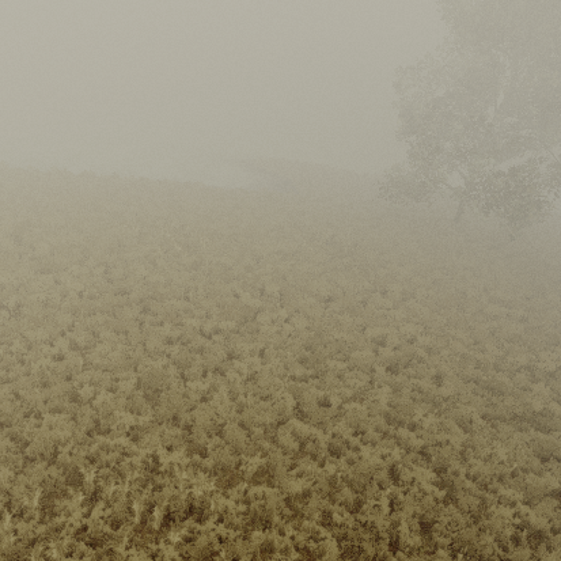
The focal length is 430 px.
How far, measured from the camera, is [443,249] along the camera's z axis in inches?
1097

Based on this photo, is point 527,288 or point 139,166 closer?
point 527,288

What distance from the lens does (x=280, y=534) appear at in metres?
8.03

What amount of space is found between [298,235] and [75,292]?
13.7 meters

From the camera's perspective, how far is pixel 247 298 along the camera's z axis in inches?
631

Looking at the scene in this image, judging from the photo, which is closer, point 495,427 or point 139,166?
point 495,427

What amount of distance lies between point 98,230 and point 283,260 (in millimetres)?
9023

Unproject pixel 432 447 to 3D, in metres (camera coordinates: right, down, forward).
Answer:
(3.63, 4.05, 10.57)

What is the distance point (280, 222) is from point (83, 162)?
1895cm

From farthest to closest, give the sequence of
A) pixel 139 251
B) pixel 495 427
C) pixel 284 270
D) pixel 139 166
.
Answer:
1. pixel 139 166
2. pixel 284 270
3. pixel 139 251
4. pixel 495 427

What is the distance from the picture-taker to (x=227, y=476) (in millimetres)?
9025

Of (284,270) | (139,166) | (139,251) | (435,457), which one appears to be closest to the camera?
(435,457)

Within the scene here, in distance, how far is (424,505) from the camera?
8.88 metres

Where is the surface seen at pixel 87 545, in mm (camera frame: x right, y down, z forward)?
(-3361, 4618, 6995)

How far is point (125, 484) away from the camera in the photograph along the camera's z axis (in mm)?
7576

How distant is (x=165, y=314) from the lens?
46.3 feet

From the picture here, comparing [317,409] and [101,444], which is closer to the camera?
[101,444]

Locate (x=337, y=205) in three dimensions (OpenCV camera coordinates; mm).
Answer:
(4221, -5593, 34256)

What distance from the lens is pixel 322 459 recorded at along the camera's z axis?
9948 mm

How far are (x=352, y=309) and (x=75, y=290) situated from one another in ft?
34.6
